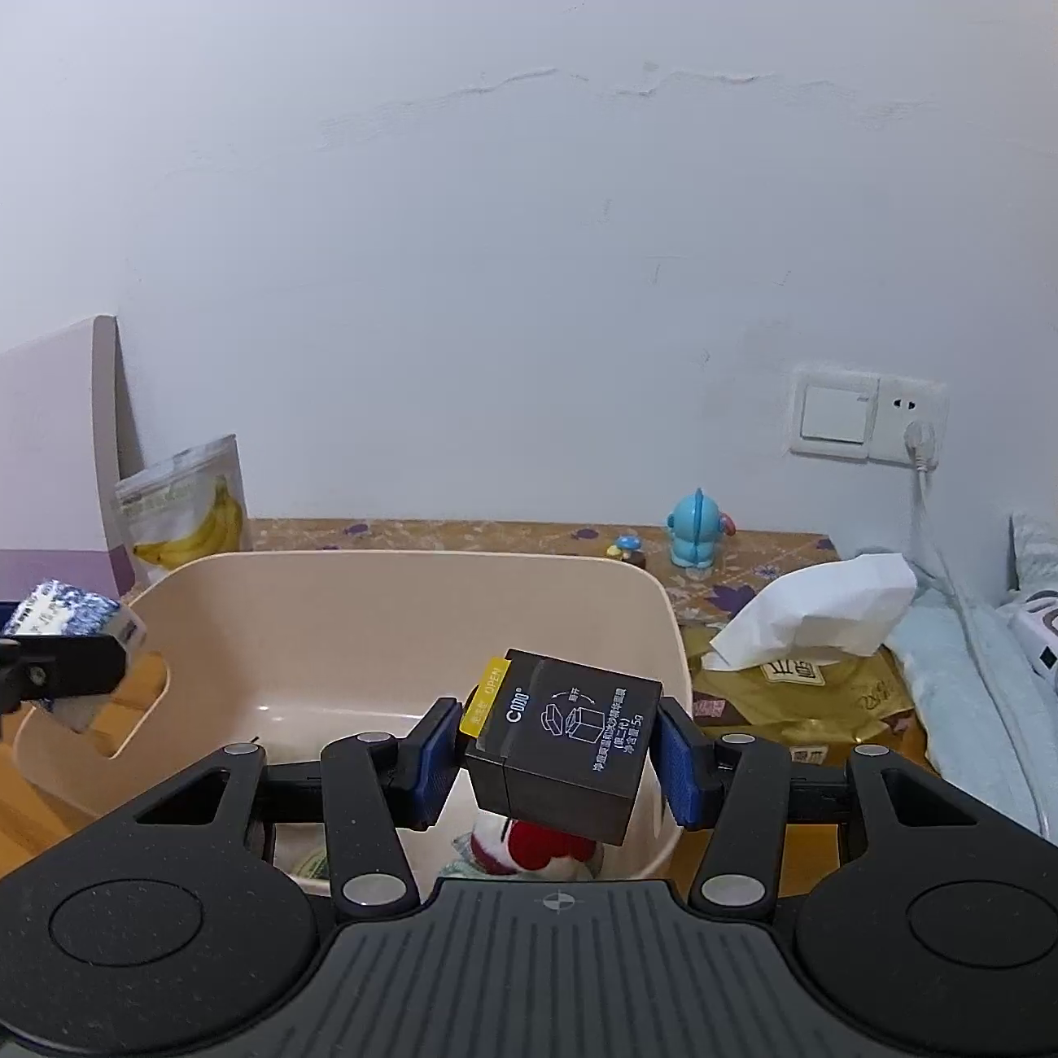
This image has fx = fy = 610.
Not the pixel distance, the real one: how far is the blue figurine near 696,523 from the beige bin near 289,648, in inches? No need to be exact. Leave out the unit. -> 13
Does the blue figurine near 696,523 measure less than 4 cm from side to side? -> No.
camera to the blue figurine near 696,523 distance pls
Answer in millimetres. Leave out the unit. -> 515
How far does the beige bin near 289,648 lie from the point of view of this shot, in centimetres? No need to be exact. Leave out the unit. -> 36
